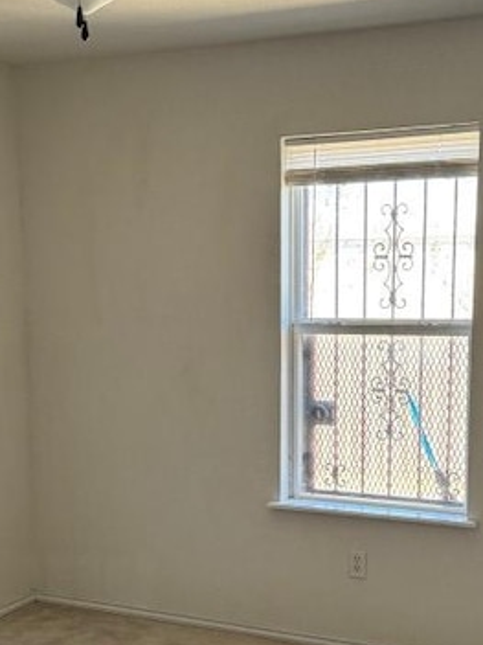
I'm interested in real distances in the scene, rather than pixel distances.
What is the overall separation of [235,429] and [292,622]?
85 centimetres

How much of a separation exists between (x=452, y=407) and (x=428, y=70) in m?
1.25

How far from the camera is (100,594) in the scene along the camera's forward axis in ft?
15.2

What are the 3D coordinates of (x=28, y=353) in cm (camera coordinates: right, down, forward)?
(-100, 15, 474)

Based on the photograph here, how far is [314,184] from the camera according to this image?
414cm

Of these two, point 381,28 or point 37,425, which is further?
point 37,425

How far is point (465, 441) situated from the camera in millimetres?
3892

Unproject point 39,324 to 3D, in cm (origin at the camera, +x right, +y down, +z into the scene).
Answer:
(-94, 2, 471)

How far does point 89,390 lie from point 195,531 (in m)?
0.81

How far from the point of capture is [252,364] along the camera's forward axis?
424cm

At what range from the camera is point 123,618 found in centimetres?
449

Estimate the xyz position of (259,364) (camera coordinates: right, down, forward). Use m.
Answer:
(0.08, 0.18, 4.22)

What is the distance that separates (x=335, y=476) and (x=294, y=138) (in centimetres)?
137

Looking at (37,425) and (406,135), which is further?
(37,425)

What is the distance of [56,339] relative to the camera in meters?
4.67

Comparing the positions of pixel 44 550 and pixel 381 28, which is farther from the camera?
pixel 44 550

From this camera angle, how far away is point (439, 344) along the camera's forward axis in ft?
12.9

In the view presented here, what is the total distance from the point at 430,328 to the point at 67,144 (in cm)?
182

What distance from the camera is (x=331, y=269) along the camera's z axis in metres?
4.12

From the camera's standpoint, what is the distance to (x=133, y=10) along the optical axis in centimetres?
363

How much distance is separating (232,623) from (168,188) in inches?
74.4
